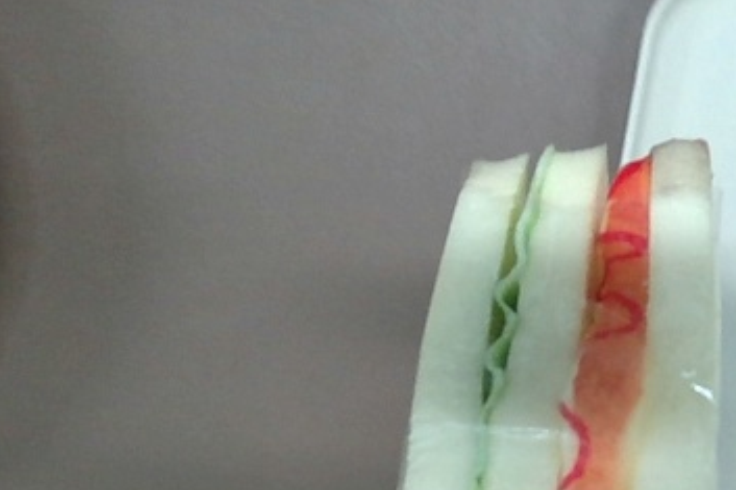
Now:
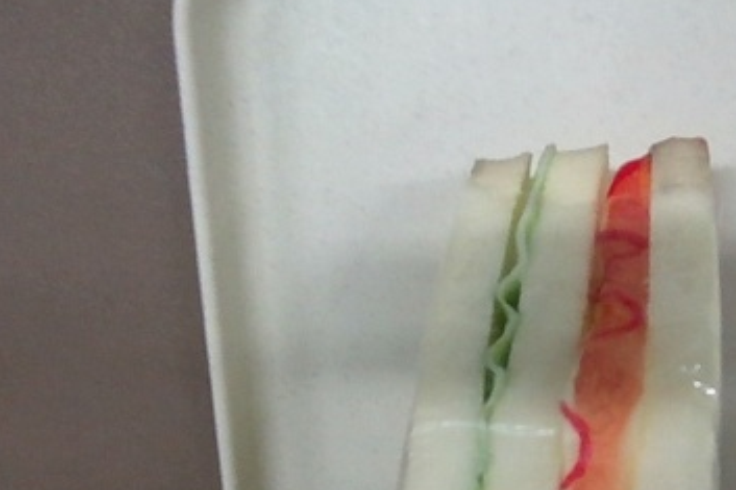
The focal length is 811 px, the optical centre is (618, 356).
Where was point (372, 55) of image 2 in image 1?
[734, 63]
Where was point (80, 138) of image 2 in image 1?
[552, 79]
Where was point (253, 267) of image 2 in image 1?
hidden
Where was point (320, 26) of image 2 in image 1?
[710, 42]
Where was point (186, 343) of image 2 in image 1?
hidden
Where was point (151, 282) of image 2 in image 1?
hidden
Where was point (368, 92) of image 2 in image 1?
[727, 83]
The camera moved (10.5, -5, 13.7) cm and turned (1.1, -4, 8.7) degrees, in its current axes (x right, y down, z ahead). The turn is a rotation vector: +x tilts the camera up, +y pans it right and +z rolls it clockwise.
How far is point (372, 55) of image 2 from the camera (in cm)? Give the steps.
Same point in image 1: (734, 63)
Lens distortion: small
With the camera's turn undone = (734, 63) rotated by (-1.1, 4, -8.7) degrees = (746, 59)
Shift in x = 746 − 372 = 374 px
Pixels from centre = 746 − 618 = 128 px
Depth = (focal length × move right − pixels from centre × move ahead) / shift = (811 × 10.5 − 128 × 13.7) / 374 = (8515.5 − 1753.6) / 374 = 6761.9 / 374 = 18.1 cm
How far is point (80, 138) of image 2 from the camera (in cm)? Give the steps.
Same point in image 1: (552, 79)
Lens distortion: small
With the camera's turn undone = (552, 79) rotated by (-1.1, 4, -8.7) degrees = (569, 106)
Shift in x = 569 − 80 = 489 px
Pixels from centre = 569 − 618 = -49 px
Depth = (focal length × move right − pixels from centre × move ahead) / shift = (811 × 10.5 − (-49) × 13.7) / 489 = (8515.5 − (-671.3)) / 489 = 9186.8 / 489 = 18.8 cm
